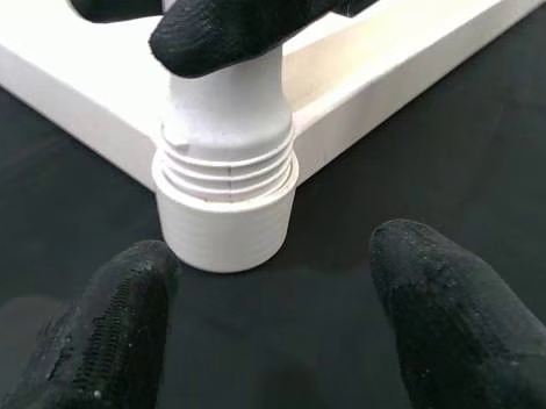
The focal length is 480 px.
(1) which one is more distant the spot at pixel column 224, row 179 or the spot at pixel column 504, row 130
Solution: The spot at pixel column 504, row 130.
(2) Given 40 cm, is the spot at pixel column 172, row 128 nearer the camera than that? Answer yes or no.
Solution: Yes.
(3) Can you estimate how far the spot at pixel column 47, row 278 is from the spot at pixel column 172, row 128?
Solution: 9.0 cm.
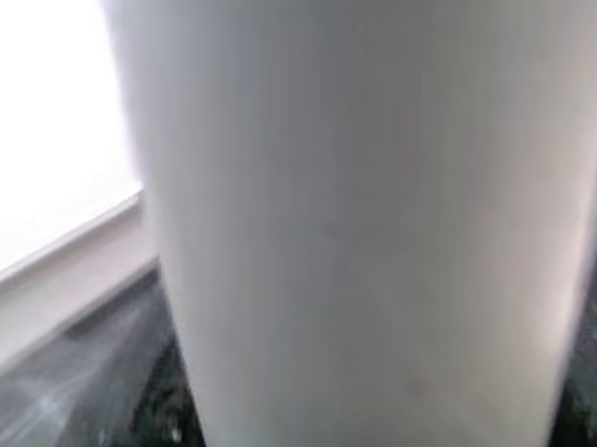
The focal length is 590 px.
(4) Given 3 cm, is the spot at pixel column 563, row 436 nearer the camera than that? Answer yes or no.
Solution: No.
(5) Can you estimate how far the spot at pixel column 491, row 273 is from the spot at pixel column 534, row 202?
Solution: 0.7 cm.
